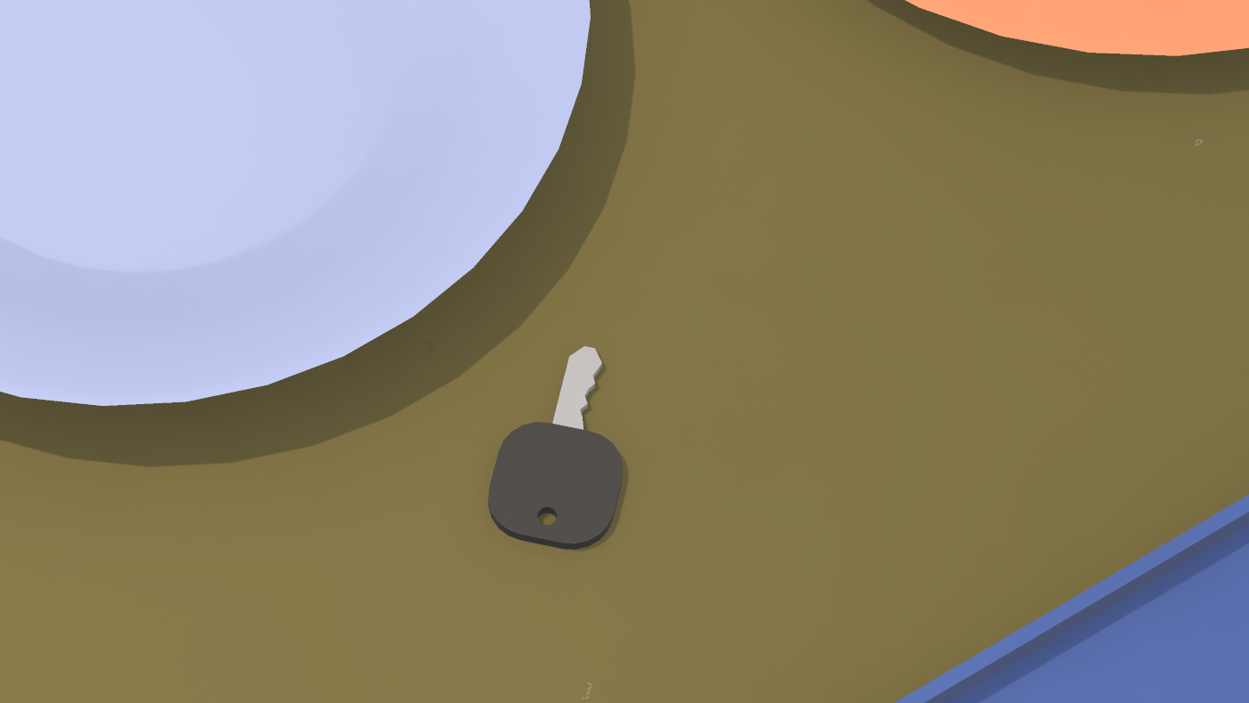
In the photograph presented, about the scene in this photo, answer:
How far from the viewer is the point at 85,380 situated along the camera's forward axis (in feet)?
2.58

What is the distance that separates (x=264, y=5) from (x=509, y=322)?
9.3cm

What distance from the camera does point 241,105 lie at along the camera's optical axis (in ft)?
2.75

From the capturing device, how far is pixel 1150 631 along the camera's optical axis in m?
0.79

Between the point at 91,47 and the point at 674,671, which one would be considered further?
the point at 91,47

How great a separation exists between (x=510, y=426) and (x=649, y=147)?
0.07 meters

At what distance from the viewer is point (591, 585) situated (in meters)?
0.79

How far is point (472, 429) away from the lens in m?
0.81

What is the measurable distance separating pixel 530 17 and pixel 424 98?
0.094ft

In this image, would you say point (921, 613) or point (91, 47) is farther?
point (91, 47)

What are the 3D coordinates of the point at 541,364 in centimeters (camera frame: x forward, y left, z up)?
(81.4, 1.7, -0.3)

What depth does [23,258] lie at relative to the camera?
818mm

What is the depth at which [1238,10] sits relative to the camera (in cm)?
84.0

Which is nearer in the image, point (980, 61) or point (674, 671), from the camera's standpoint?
point (674, 671)

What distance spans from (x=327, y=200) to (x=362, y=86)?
29mm

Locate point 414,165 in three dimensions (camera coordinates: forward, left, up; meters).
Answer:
(0.825, 0.044, 0.039)

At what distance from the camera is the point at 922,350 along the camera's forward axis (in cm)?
81.7

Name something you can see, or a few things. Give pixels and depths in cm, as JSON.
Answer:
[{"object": "key", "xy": [558, 470], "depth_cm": 80.0}]
